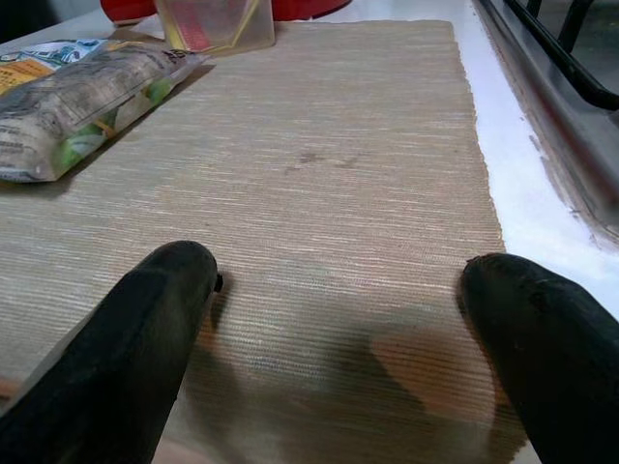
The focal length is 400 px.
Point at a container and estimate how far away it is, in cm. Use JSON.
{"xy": [214, 26], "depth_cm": 29.7}
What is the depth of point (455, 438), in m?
0.085
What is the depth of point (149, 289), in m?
0.071
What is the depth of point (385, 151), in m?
0.170
